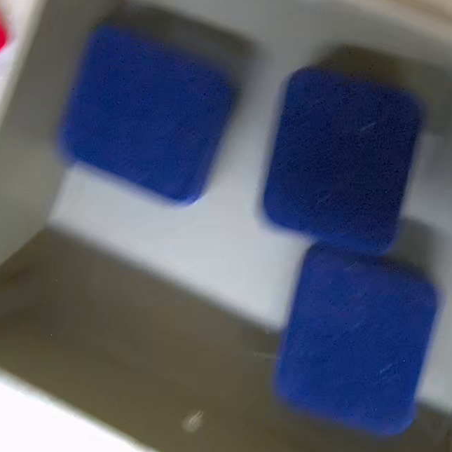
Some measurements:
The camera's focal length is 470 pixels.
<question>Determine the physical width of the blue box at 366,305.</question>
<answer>Looks like 2.0 in.</answer>
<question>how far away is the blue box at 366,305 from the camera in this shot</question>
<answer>Somewhere near 6.8 in.</answer>
